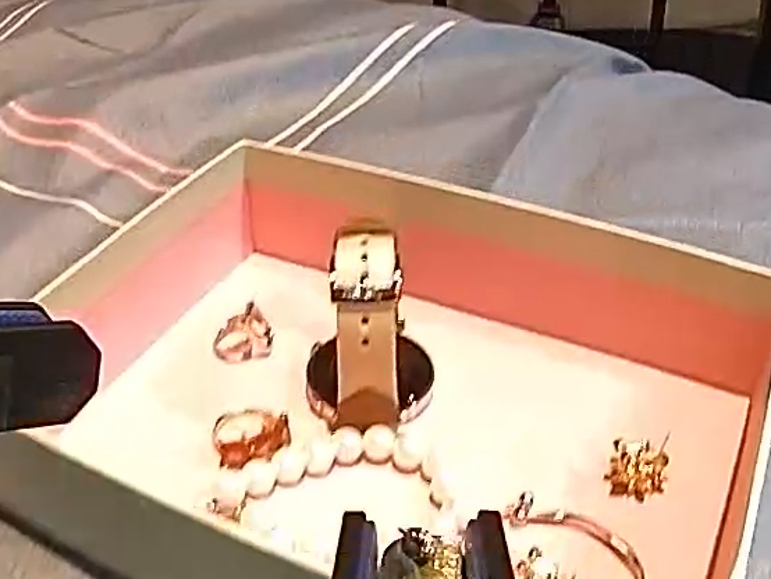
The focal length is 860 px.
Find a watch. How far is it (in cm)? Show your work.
Position in the image: (369, 323)
Edge pixels: (366, 224), (366, 430)
Apparent span = 430 - 224 = 206 px
Physical span ~ 6.0 cm
Depth = focal length * physical span / apparent span = 860 * 6.0 / 206 = 25.0 cm
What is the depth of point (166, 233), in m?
0.278
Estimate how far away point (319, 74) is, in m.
0.423
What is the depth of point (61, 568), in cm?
21.2
